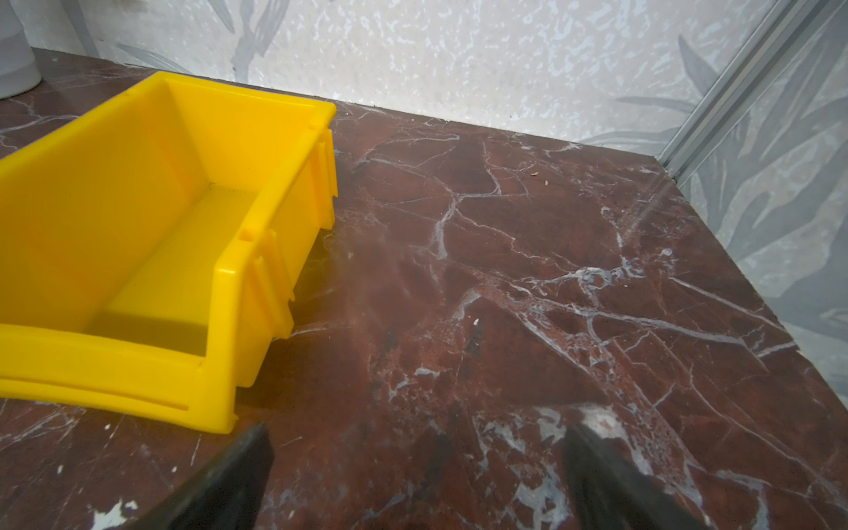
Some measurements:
Relative to where the gripper currently aims, the yellow bin seen at (166, 206) lies 6.9 inches to the left and 1.2 inches up.
The approach depth from the fingertips to the yellow bin seen at (166, 206) is about 5.4 inches.
